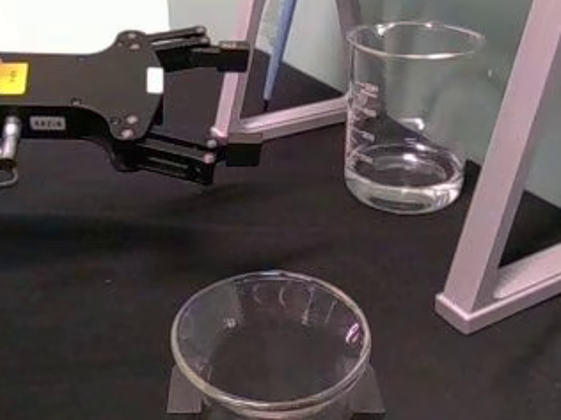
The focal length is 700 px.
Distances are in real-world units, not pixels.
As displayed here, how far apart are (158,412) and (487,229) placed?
0.617ft

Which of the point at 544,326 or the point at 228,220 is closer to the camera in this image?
the point at 544,326

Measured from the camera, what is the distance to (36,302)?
0.405 meters

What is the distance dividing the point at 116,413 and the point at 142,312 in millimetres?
75

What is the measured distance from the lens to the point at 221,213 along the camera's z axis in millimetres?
496

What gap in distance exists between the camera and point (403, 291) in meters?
0.418

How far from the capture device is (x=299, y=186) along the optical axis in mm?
533

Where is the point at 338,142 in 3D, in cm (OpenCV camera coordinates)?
(4.9, -5.9, 60.6)

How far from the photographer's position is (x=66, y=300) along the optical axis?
1.330 feet

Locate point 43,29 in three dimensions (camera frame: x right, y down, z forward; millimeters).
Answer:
(-361, -276, 1029)

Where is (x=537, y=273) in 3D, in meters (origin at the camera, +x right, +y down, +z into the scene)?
(0.146, 0.036, 0.410)

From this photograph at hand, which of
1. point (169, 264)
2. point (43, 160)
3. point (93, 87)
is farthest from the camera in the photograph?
point (43, 160)

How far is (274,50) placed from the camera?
0.510m

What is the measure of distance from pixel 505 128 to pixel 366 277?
0.127 metres

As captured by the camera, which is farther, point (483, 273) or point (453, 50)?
point (453, 50)

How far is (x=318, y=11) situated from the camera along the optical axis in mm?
719

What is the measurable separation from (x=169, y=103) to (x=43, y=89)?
35.1cm

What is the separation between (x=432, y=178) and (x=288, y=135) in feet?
0.546

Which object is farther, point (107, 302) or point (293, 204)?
point (293, 204)

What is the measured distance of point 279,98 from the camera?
27.35 inches

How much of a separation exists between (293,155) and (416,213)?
0.421 ft

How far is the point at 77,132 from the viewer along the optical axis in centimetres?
35.9

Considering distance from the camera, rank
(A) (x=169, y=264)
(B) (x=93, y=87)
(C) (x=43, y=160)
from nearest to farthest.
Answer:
1. (B) (x=93, y=87)
2. (A) (x=169, y=264)
3. (C) (x=43, y=160)
